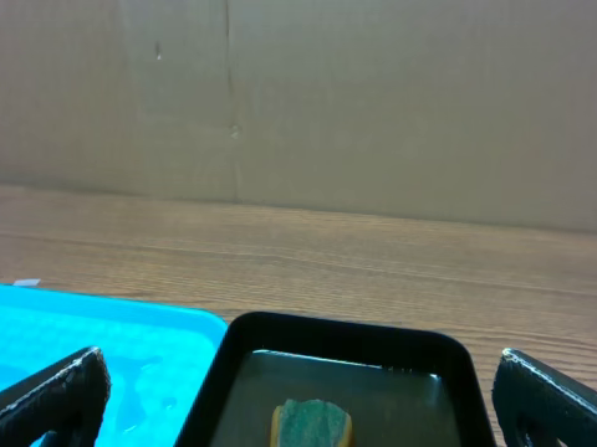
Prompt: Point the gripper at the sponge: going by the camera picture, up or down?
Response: down

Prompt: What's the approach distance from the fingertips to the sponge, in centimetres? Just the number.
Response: 11.1

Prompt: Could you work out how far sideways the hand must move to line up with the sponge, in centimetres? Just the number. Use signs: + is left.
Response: -0.8

